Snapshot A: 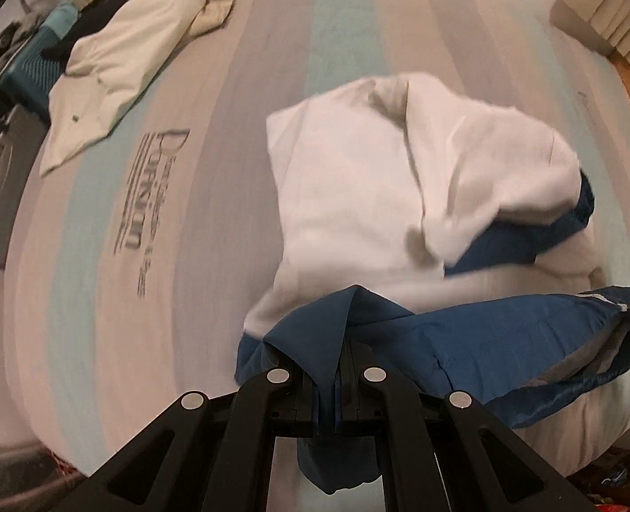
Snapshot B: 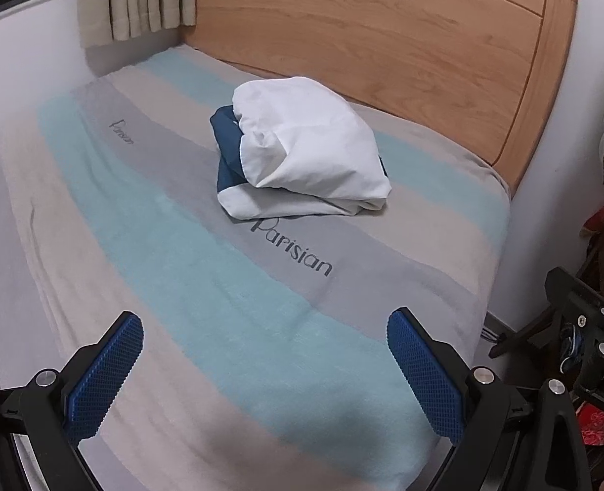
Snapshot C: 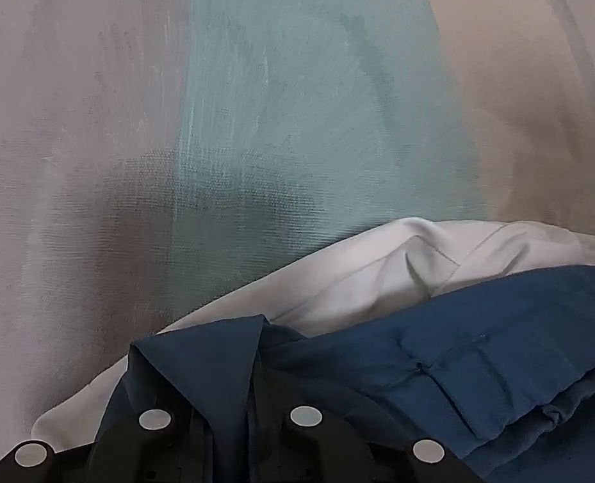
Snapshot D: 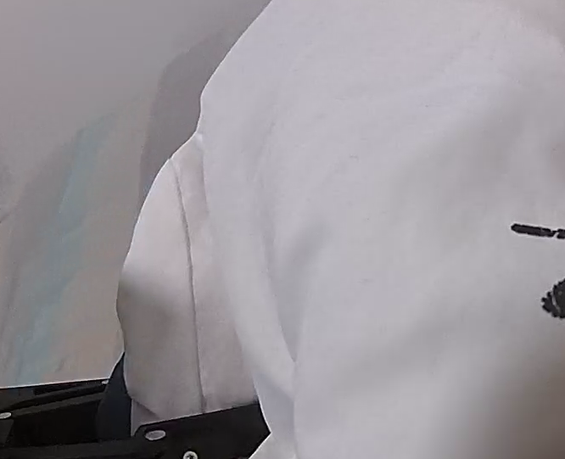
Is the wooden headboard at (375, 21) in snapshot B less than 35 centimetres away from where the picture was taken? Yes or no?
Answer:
no
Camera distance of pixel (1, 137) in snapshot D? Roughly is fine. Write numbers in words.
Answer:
one hundred twenty centimetres
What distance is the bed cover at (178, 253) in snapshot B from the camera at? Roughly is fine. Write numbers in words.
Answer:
forty-one centimetres
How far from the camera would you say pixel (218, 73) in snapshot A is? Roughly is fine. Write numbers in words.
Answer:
thirty-nine centimetres
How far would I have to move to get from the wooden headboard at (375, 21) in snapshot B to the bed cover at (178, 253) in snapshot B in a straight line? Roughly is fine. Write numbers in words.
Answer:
seventy-two centimetres
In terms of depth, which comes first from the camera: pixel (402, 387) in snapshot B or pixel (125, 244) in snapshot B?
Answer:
pixel (402, 387) in snapshot B
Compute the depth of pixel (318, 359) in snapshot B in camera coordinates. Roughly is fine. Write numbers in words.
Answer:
thirty-two centimetres
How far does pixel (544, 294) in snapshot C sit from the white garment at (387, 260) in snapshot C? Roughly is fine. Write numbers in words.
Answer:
eight centimetres
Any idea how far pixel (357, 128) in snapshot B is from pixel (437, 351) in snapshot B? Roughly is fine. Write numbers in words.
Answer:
forty-four centimetres
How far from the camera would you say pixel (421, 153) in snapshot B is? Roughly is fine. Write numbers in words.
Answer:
sixty-two centimetres
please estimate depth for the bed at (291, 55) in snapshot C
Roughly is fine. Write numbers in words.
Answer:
seventeen centimetres
